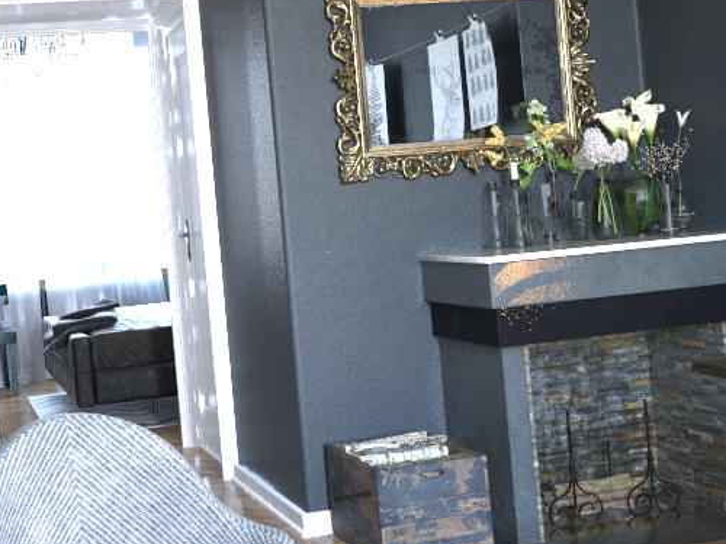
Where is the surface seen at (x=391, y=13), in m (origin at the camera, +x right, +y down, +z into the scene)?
(0.10, -0.95, 4.75)

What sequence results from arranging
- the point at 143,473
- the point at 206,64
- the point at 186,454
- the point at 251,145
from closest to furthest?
the point at 143,473
the point at 251,145
the point at 206,64
the point at 186,454

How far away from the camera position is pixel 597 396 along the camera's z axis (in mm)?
5026

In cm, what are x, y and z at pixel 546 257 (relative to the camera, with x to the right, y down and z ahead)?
(60, -5, 431)

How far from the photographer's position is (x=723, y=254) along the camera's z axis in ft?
14.9

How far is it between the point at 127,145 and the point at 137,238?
0.74 m

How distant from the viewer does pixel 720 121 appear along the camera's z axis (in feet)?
15.3

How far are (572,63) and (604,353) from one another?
111 cm

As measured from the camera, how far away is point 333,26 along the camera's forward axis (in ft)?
15.4

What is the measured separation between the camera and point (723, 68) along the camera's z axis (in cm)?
462

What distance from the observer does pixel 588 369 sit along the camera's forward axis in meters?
5.01

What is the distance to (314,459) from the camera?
186 inches

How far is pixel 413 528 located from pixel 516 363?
0.64 metres

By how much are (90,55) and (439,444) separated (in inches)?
254

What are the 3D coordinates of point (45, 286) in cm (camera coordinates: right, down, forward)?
(-252, 12, 1006)

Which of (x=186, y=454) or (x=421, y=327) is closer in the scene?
(x=421, y=327)

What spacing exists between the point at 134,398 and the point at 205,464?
1.35 meters

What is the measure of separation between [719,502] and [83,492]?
2902 mm

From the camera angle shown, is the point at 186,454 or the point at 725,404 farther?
the point at 186,454

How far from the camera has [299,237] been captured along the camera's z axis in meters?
4.68

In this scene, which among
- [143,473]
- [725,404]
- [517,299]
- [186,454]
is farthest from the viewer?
[186,454]

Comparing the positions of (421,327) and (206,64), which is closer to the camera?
(421,327)

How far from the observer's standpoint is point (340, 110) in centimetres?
468
